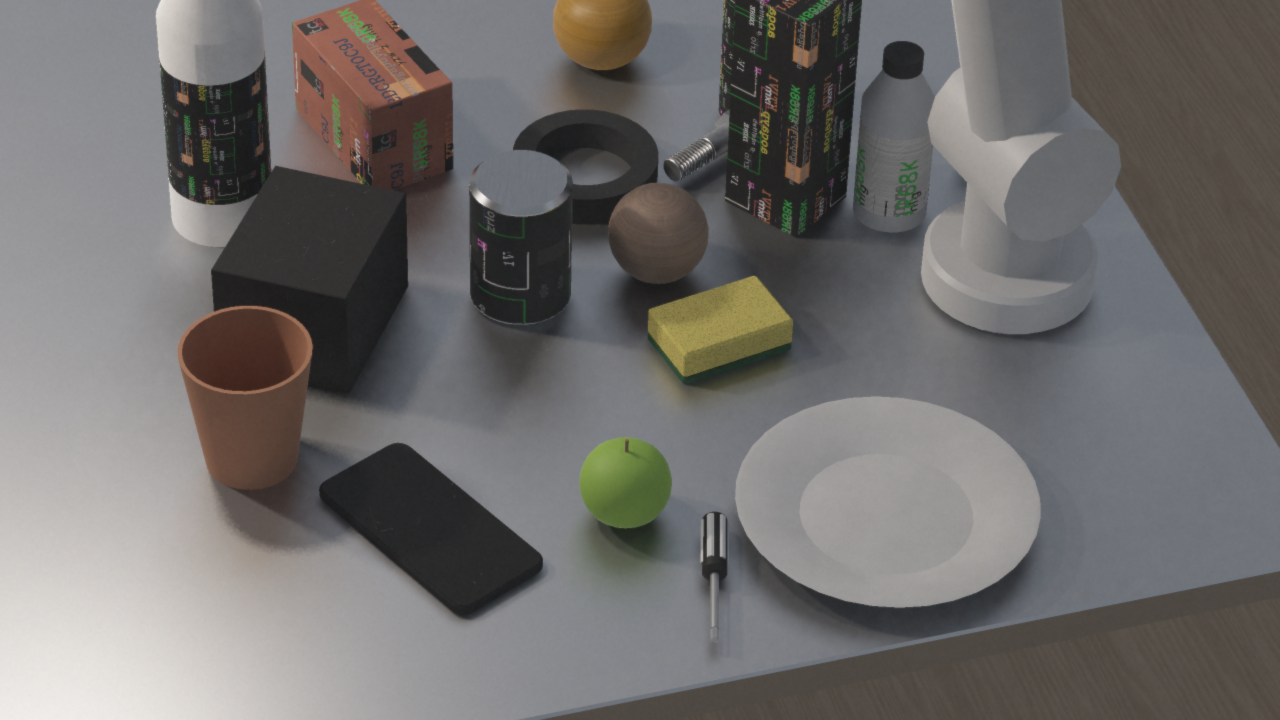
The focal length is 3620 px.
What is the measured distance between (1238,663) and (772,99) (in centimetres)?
95.2

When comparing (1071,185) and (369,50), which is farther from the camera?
(369,50)

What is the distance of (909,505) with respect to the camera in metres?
2.492

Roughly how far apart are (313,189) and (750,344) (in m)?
0.333

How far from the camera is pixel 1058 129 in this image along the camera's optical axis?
2.532 metres

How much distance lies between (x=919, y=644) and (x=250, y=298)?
0.531m

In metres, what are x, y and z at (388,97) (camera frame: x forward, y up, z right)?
(2.693, 0.195, -0.187)

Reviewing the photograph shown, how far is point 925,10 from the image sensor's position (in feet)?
9.633

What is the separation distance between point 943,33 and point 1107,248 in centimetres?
28.8

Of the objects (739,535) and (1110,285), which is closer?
(739,535)

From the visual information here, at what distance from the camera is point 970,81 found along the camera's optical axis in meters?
2.526

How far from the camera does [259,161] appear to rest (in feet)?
8.719

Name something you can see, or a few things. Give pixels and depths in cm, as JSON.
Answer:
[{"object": "box", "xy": [320, 265], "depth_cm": 253.7}, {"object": "screwdriver", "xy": [714, 561], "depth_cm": 242.6}]

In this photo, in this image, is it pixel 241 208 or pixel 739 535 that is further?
pixel 241 208

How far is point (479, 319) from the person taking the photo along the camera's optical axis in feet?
8.642

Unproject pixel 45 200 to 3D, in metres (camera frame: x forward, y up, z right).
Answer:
(2.725, 0.120, -0.447)

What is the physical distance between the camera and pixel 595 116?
278.0 cm

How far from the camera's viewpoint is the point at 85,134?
2.786m
